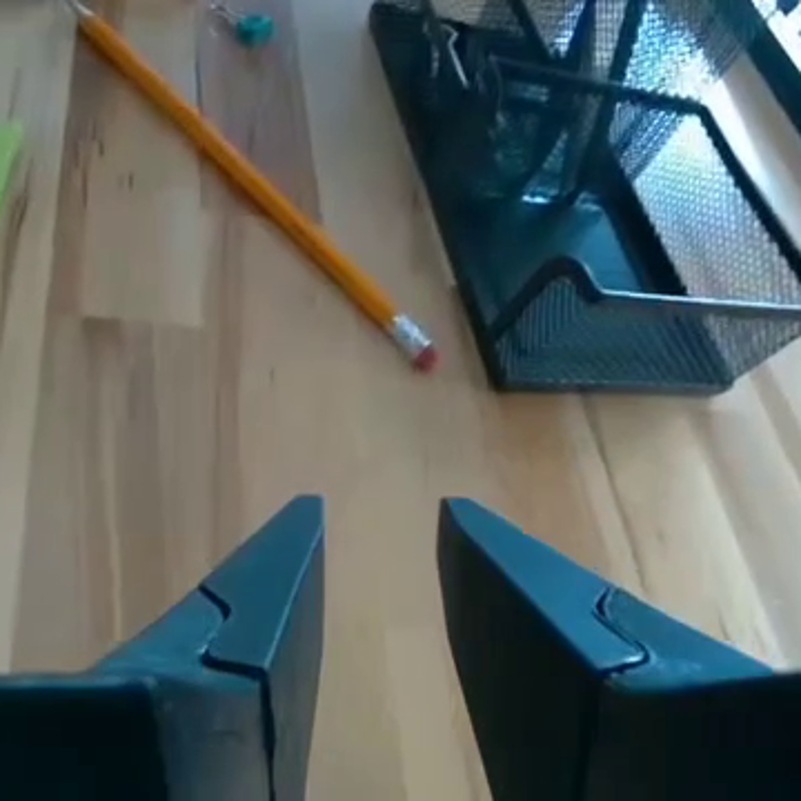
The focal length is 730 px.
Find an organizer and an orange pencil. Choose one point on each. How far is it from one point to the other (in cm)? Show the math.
Organizer: pixel (668, 321), depth ≈ 21.8 cm
Orange pencil: pixel (350, 279), depth ≈ 23.4 cm
Gap in the image plane ≈ 9.7 cm
Depth gap = 23.4 − 21.8 = 1.6 cm
Straight-line distance = √(gap in the image plane² + depth gap²) = √(9.7² + 1.6²) = 9.8 cm
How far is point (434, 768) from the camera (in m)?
0.169
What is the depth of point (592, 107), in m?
0.274
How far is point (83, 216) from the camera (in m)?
0.218
